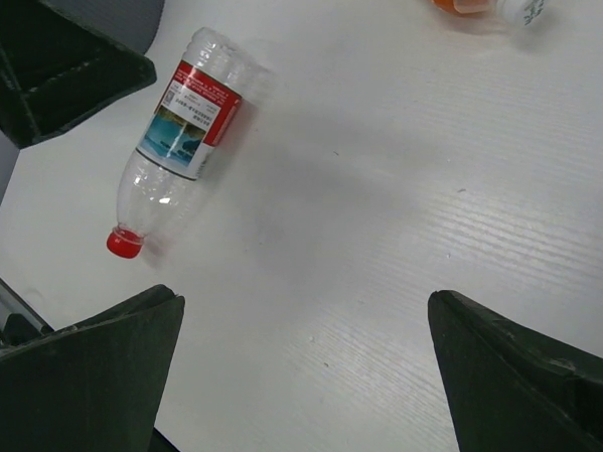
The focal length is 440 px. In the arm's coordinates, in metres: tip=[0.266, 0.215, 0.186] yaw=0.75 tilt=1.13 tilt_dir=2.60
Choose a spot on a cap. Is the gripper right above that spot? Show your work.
Cap: pixel (123, 241)
Where the gripper would land: (436, 306)
Offset right in the image ≈ -0.285 m
Offset up in the image ≈ 0.065 m
Image right, in the arm's axes = (cos(yaw), sin(yaw)) = (cos(0.75), sin(0.75)) = (0.732, 0.682)
Image up, in the arm's axes = (-sin(yaw), cos(yaw)) = (-0.682, 0.732)
Move = offset right * image right + offset up * image up = -0.285 * (0.732, 0.682) + 0.065 * (-0.682, 0.732) = (-0.253, -0.147) m
New position = tip + move = (0.266, 0.215) + (-0.253, -0.147) = (0.013, 0.068) m
Length of the move = sqrt((-0.253)^2 + (-0.147)^2) = 0.293 m
Lined up (within 0.02 m)? 0.293 >= 0.02, so no
